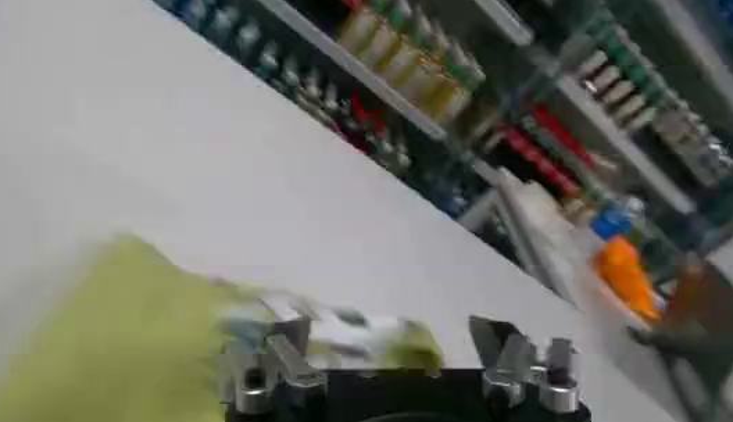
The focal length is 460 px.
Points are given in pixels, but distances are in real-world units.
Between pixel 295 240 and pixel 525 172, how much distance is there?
1.313 metres

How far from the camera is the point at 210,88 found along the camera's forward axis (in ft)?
1.559

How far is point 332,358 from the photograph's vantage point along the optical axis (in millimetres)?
324

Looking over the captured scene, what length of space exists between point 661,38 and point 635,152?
372 mm

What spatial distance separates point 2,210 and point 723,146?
2064 millimetres

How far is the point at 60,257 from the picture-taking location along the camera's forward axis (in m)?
0.242

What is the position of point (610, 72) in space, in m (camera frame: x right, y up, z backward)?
(0.736, 0.417, -1.382)

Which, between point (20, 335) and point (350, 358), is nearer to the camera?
point (20, 335)

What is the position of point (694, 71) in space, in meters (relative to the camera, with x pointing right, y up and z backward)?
(1.089, 0.462, -1.514)

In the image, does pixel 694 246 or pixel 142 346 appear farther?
pixel 694 246

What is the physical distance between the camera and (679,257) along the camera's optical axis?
168.6 centimetres

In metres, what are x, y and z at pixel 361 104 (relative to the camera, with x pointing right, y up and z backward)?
(-0.016, 0.332, -1.440)

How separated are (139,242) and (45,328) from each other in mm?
80

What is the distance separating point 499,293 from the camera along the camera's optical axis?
2.085ft

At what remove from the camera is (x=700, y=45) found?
1.340 metres

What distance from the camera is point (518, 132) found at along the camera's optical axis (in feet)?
4.758

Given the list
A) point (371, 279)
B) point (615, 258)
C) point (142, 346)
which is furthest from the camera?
point (615, 258)

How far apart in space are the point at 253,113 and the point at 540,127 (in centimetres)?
119.1

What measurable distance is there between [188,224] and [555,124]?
4.587ft

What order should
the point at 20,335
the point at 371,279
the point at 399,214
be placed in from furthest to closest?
the point at 399,214 > the point at 371,279 > the point at 20,335

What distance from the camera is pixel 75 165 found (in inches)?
11.44

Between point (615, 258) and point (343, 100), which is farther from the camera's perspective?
point (343, 100)

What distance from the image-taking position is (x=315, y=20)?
47.38 inches
